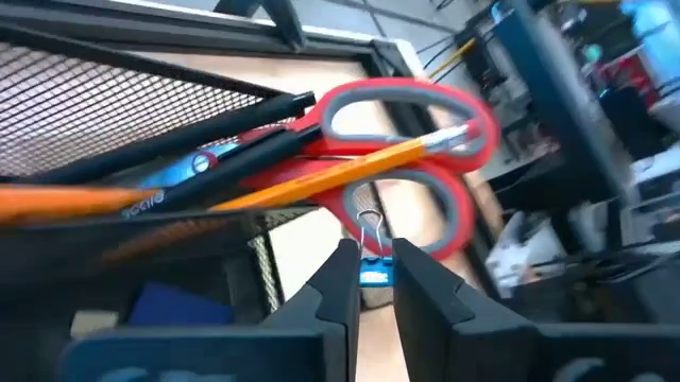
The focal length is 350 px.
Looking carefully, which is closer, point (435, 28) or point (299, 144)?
point (299, 144)

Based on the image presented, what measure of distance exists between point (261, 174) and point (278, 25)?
22.2 cm

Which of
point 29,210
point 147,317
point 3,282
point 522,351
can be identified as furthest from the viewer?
point 147,317

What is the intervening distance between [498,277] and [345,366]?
395mm

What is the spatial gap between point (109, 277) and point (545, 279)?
1.380ft

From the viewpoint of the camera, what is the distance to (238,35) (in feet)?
0.897

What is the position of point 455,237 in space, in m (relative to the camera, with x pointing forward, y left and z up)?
(0.115, -0.038, -0.014)

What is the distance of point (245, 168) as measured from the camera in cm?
12.5

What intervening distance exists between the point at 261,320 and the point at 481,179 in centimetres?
45.0

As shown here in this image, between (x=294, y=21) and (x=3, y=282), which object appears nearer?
(x=3, y=282)

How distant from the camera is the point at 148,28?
0.218 metres

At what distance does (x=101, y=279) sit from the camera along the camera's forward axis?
15.6 cm

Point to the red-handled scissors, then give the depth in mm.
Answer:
(460, 161), 120 mm

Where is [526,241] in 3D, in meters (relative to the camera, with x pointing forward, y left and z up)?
(0.494, -0.264, -0.068)

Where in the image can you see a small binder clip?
(369,255)

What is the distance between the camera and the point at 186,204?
0.417 ft

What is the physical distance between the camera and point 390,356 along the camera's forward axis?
0.271 meters

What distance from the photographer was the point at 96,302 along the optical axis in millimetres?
151

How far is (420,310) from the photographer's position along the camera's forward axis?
74mm
